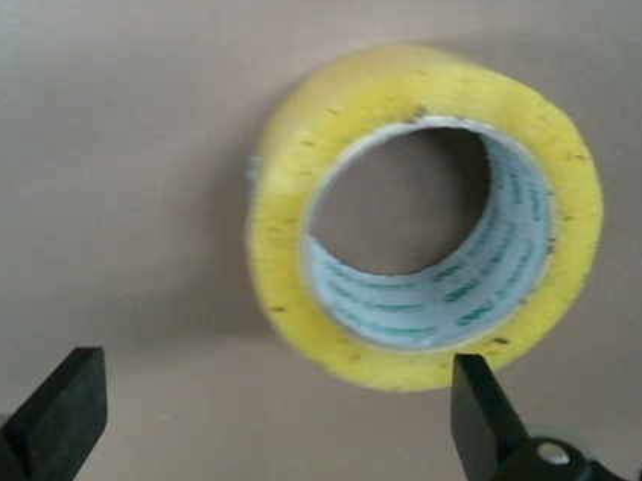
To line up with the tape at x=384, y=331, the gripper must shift right.
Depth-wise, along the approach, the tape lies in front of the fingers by 35mm.
